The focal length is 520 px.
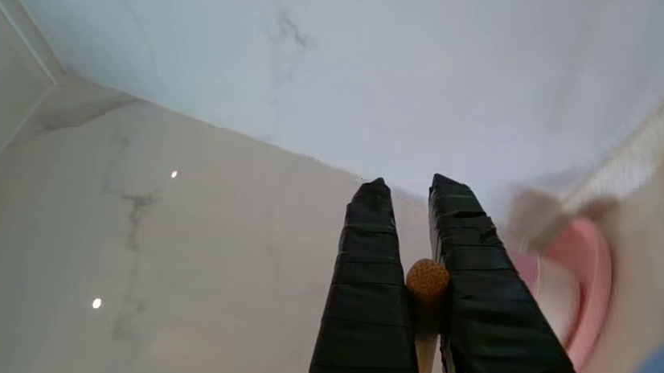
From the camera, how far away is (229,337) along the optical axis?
25.98 inches

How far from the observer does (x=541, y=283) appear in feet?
1.630

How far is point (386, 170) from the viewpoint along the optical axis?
0.733m

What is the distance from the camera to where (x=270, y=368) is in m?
0.641
